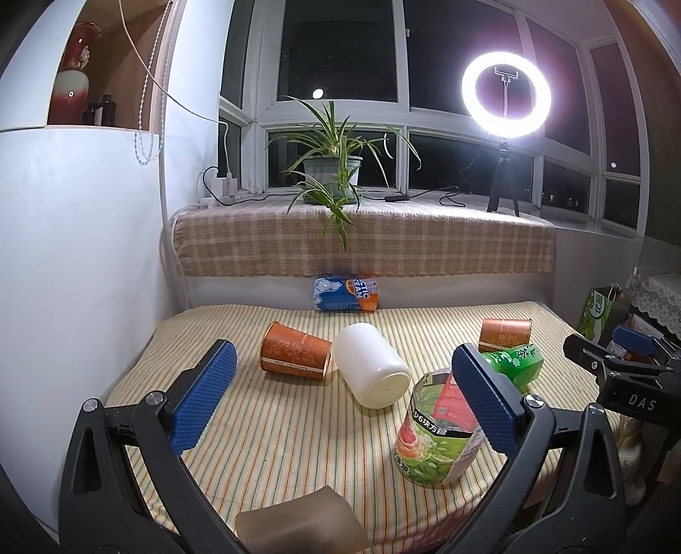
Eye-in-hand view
Q1. If columns are counted from the image's right edge, is the potted plant's column number minus the green bottle located at <521, 364>'s negative or positive?
A1. Positive.

Q2. Subtracting the camera distance of the potted plant from that of the green bottle located at <521, 364>, is the result negative or positive?
A2. Negative.

Q3. From the camera's view, which side of the white cup should you push, right or left, to slide it toward the green bottle located at <521, 364>?
A3. Left.

Q4. Suppose both were swapped for identical balls at the same spots. Which ball would appear larger, the white cup or the potted plant?
A4. The white cup.

